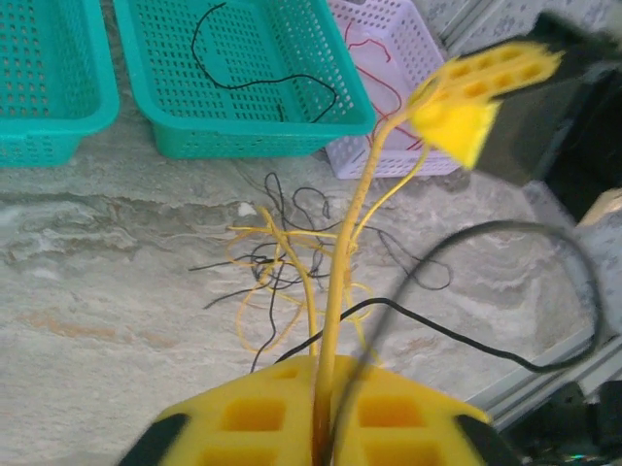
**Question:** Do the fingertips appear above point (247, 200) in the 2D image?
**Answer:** no

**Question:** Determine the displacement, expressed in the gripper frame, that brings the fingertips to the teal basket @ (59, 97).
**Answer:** left: 26.5 centimetres, then up: 3.2 centimetres, then forward: 33.3 centimetres

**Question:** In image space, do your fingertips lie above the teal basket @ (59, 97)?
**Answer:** no

